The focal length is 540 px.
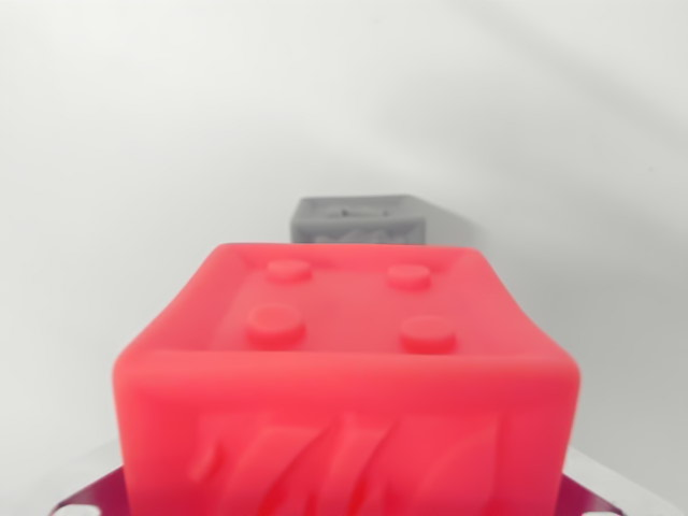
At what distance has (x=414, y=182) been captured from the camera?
10.34 inches

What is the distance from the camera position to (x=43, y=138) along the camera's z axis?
256 millimetres

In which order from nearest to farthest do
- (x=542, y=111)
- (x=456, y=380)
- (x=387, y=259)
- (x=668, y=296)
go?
(x=456, y=380), (x=387, y=259), (x=542, y=111), (x=668, y=296)

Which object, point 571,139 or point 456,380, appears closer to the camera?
point 456,380

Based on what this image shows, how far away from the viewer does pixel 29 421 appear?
0.981 ft

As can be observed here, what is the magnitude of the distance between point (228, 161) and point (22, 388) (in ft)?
0.552

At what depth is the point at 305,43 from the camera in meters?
0.245

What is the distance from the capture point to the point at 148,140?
0.257 m

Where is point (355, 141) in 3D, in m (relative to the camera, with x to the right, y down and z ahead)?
(0.002, -0.056, 0.257)

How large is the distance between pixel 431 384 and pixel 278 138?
208 millimetres

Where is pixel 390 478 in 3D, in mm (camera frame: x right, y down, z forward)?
(5, 29, 72)

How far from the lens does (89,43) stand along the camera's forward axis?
245 mm

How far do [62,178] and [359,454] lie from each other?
0.245 meters

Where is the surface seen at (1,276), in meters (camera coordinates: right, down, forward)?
(-0.176, 0.009, 0.275)

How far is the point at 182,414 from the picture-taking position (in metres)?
0.067

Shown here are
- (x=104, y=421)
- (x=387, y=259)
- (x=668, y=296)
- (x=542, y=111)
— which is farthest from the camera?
(x=104, y=421)

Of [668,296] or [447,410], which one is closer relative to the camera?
[447,410]

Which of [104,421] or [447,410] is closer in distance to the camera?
[447,410]

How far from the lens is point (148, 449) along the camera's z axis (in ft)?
0.228

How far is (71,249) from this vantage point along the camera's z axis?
0.891 ft

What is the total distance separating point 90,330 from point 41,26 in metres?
0.146

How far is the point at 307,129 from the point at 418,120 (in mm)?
52

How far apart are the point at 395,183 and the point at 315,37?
7.5cm
